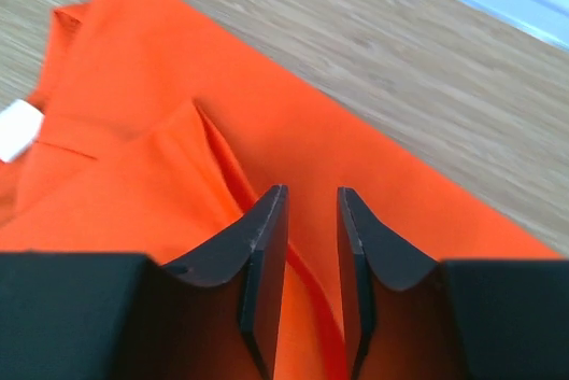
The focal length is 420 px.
Which is nearer to the fingertips of the gripper, the white tag or the orange t-shirt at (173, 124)? Format: JSON

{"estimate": "orange t-shirt"}

